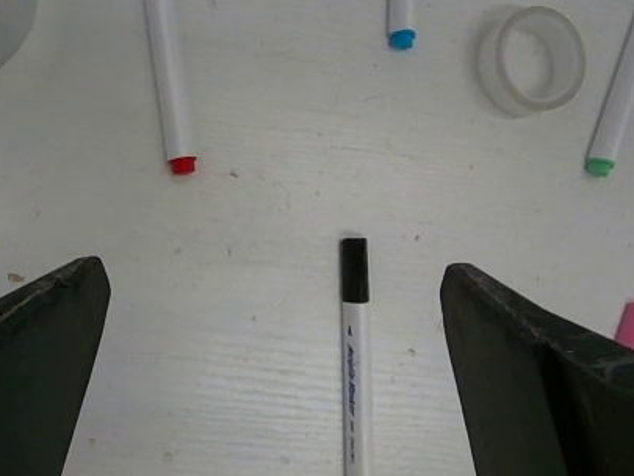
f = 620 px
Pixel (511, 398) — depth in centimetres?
About 10.5 centimetres
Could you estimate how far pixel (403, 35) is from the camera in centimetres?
About 29.3 centimetres
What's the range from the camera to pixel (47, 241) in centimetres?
About 26.6 centimetres
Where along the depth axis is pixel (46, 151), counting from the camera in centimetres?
About 26.5 centimetres
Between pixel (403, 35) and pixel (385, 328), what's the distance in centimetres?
About 14.2 centimetres
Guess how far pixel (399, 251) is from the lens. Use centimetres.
About 30.3 centimetres
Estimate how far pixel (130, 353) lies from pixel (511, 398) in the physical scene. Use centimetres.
About 20.8 centimetres
